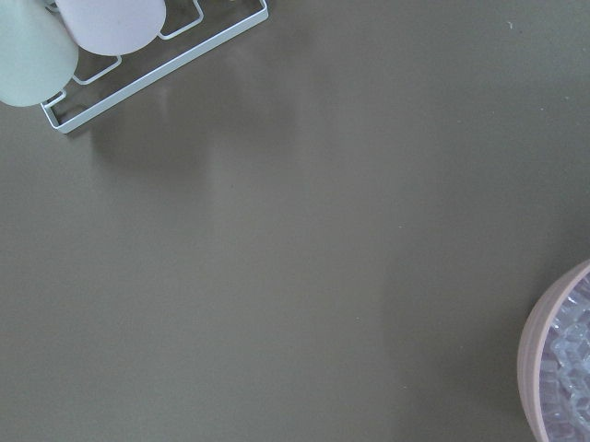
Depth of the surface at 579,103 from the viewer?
382 mm

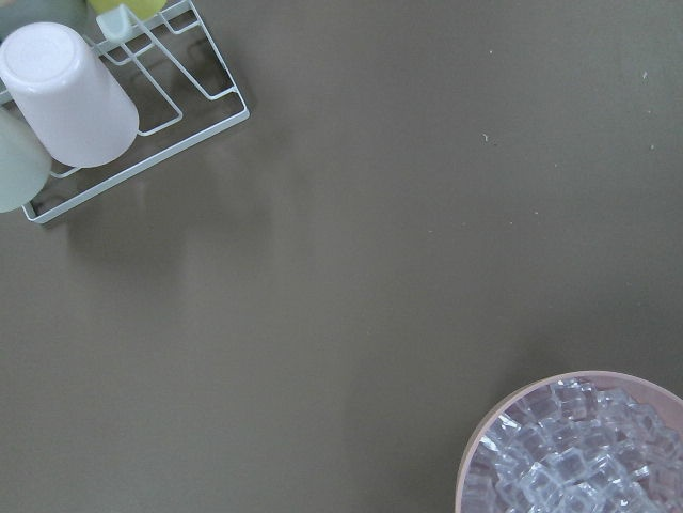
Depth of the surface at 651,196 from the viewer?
454 mm

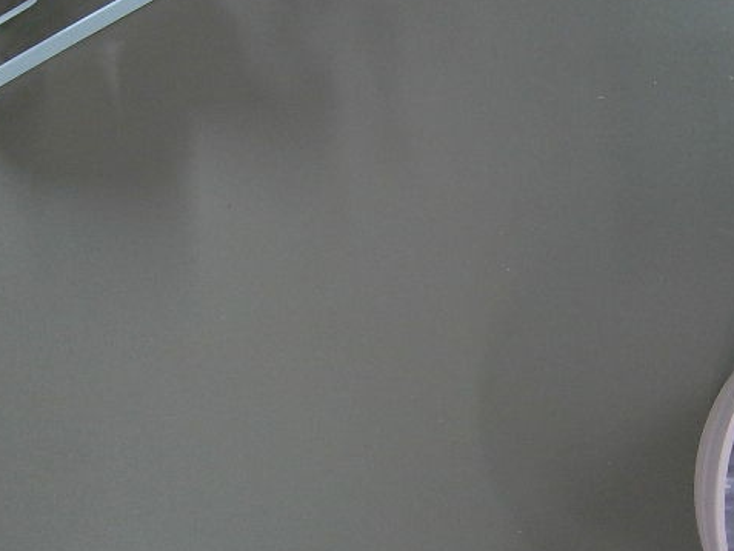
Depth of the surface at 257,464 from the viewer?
373 mm

